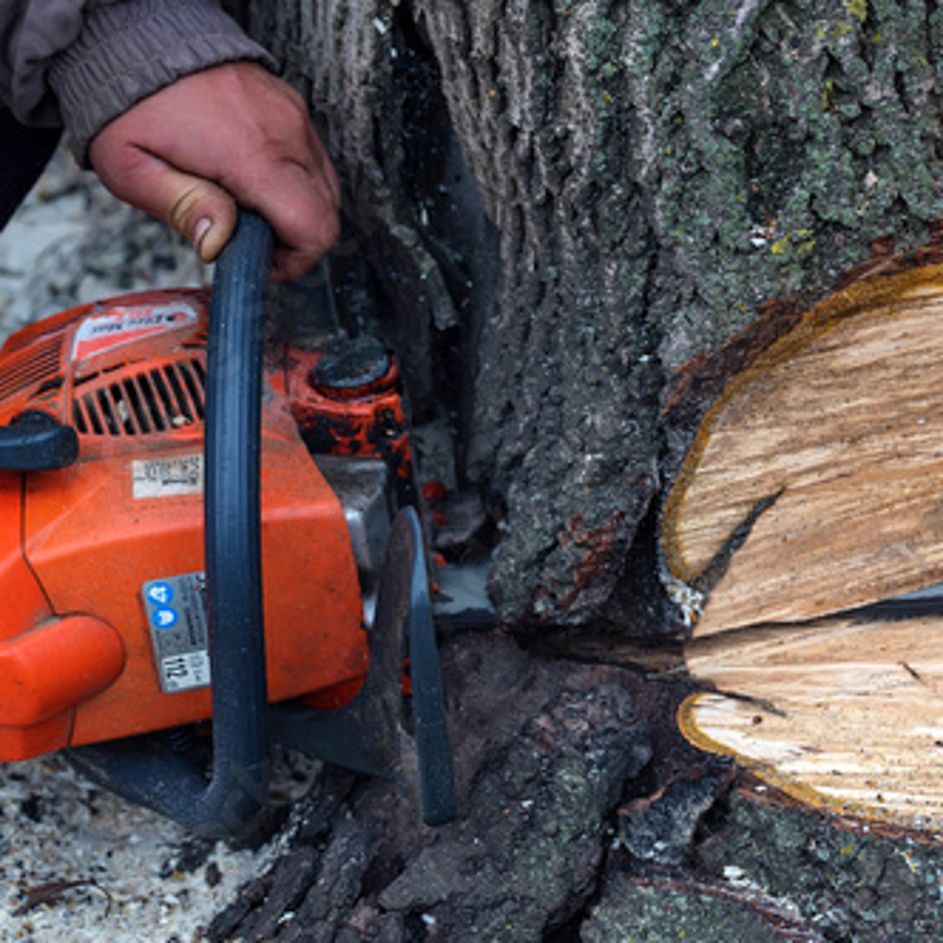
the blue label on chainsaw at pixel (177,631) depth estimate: 60.7 centimeters
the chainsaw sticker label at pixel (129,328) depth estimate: 65.2 centimeters
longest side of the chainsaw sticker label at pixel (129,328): 5.4 centimeters
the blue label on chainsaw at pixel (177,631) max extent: 4.7 centimeters
